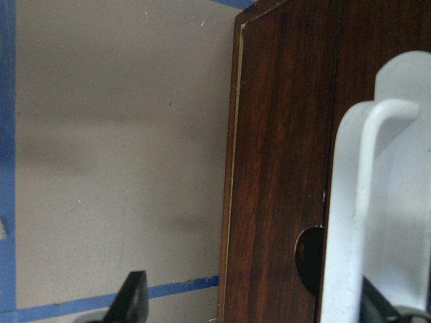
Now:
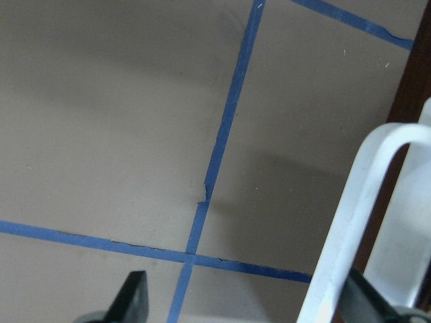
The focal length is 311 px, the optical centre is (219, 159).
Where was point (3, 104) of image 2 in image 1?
out of view
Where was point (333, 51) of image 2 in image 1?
[131, 15]
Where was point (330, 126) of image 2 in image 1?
[155, 104]
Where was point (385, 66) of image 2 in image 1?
[201, 26]
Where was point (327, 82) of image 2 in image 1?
[135, 53]
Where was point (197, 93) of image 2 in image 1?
out of view
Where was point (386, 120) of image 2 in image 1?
[221, 86]
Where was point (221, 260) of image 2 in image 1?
[58, 303]
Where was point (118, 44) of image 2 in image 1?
out of view
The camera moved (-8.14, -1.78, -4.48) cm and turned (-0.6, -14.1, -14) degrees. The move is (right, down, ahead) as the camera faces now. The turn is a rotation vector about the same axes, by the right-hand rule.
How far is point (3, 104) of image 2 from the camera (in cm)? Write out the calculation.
Same point in image 1: out of view, so can't triangulate
Depth ≈ 23.2 cm
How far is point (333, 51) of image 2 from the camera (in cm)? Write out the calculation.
Same point in image 1: (131, 15)
Lens distortion: small
With the camera's turn undone = (131, 15) rotated by (0.6, 14.1, 14) degrees = (245, 7)
Shift in x = 245 - 333 = -88 px
Pixels from centre = 245 - 219 = 26 px
Depth = (focal length · move right - pixels from centre · move ahead) / shift = (311 · (-8.14) - 26 · (-4.48)) / (-88) = (-2531.54 - (-116.48)) / (-88) = -2415.06 / (-88) = 27.4 cm
